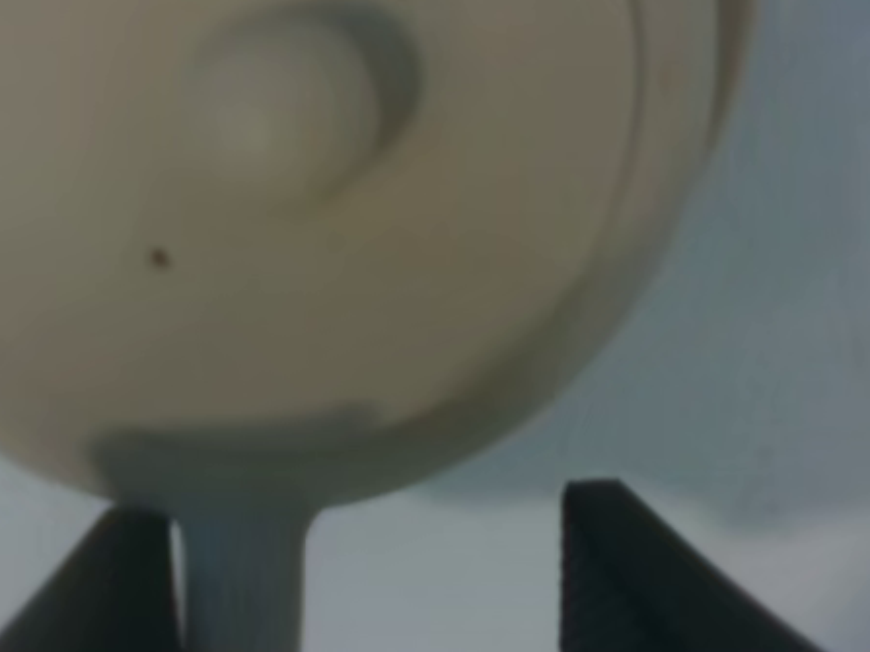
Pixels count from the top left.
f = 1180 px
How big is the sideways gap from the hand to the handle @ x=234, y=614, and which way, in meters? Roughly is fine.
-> left 0.01 meters
